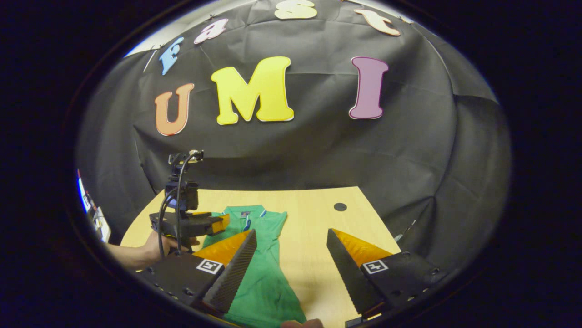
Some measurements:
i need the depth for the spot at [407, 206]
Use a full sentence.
The distance from the camera to the spot at [407, 206] is 20.0 inches.
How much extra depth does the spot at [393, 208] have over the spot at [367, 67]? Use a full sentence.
The depth of the spot at [393, 208] minus the depth of the spot at [367, 67] comes out to 7.5 inches.
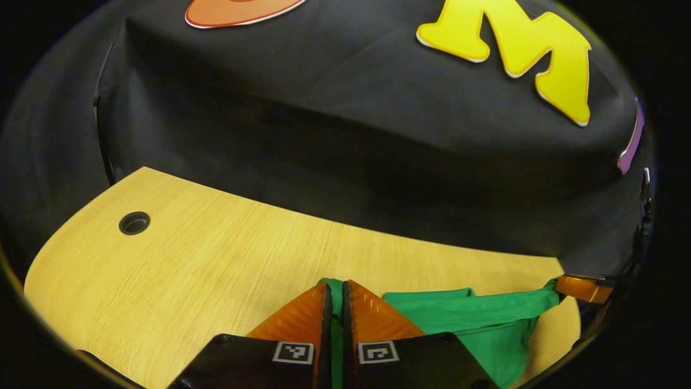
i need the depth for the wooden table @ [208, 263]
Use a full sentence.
The distance from the camera to the wooden table @ [208, 263] is 7.9 inches.
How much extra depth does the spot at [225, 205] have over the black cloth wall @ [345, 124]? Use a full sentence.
The depth of the spot at [225, 205] minus the depth of the black cloth wall @ [345, 124] comes out to 2.7 inches.
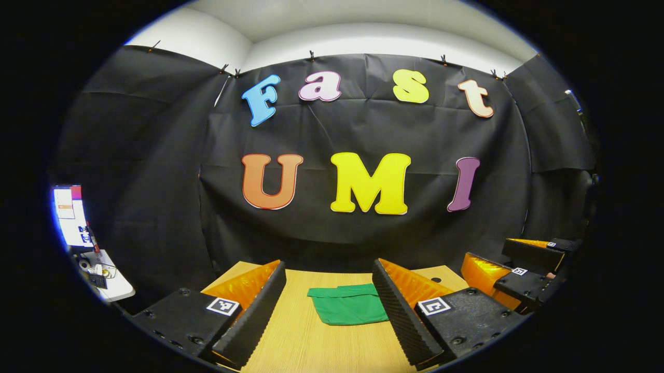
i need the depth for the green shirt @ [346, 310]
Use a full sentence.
The distance from the camera to the green shirt @ [346, 310] is 16.1 inches.
